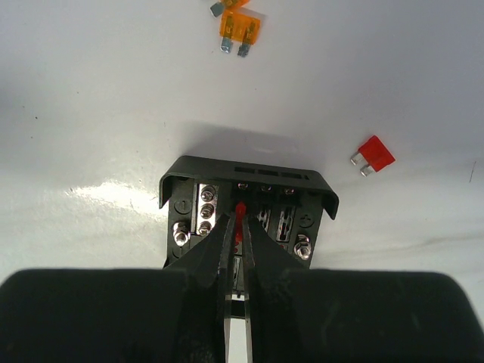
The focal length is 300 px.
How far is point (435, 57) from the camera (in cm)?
15.1
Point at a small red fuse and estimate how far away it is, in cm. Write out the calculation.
Position in the image: (373, 153)
Opposite edges: (361, 145), (381, 169)
Size in the image = √((381 - 361)² + (169 - 145)²) = 31 px
Physical size ≈ 1.8 cm
Distance from the camera = focal length × physical size / size in the image = 300 × 1.8 / 31 = 17.4 cm
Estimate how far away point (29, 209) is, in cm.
18.4
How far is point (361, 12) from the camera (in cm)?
14.4
